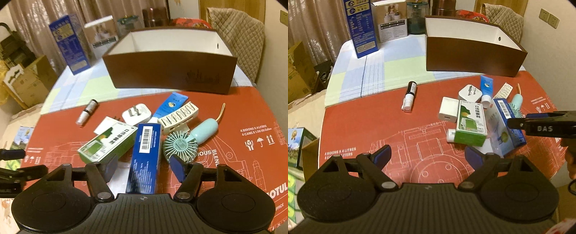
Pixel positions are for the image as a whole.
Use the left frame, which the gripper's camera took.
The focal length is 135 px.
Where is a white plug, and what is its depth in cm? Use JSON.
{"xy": [137, 113], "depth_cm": 29.1}
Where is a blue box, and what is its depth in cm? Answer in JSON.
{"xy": [146, 154], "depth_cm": 19.2}
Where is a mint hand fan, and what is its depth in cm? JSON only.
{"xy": [181, 146], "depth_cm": 22.2}
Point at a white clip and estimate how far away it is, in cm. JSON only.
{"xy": [178, 115], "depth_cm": 25.4}
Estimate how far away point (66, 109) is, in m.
0.402
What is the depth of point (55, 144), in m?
0.318
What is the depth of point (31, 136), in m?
0.360
